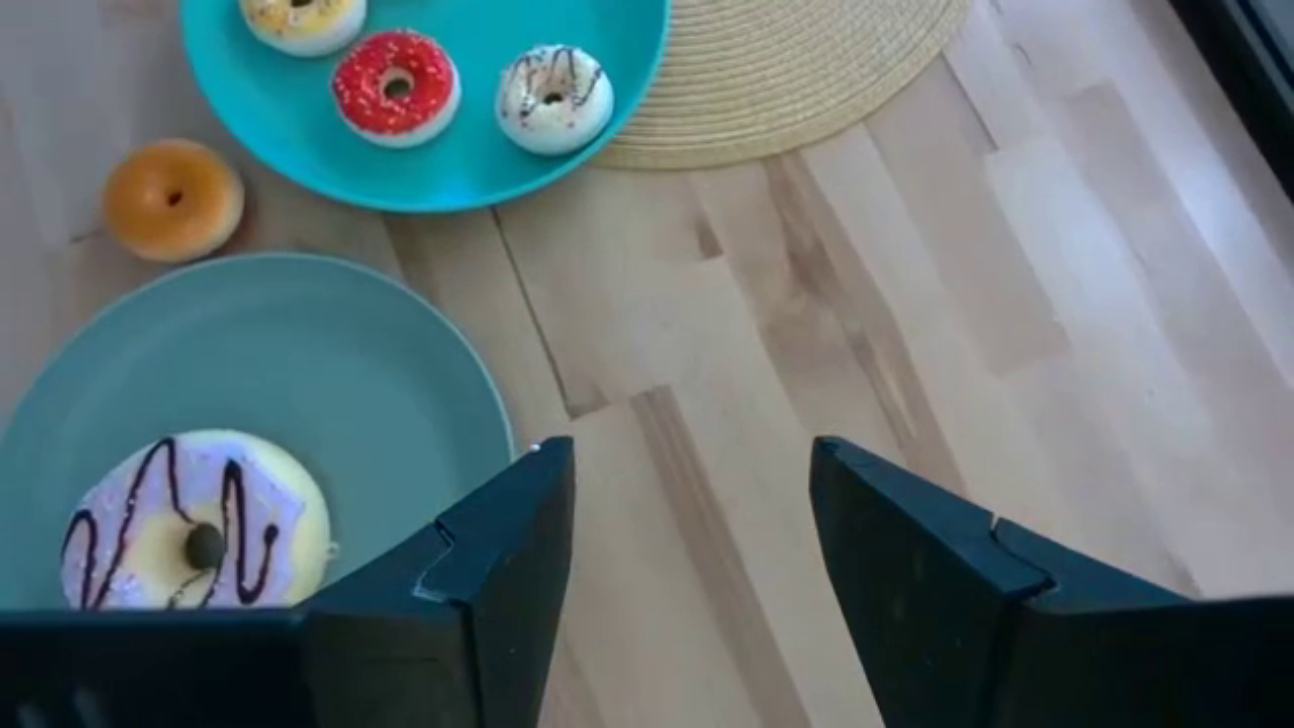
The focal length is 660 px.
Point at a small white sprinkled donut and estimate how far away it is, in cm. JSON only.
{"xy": [555, 104], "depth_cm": 26.7}
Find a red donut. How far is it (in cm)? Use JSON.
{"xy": [397, 92], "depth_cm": 27.7}
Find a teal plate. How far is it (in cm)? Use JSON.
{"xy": [280, 346], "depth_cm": 26.4}
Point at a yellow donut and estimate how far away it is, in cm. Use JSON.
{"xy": [294, 33], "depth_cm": 27.2}
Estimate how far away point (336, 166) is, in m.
0.275
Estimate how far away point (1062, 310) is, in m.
0.297
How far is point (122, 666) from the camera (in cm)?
3.3
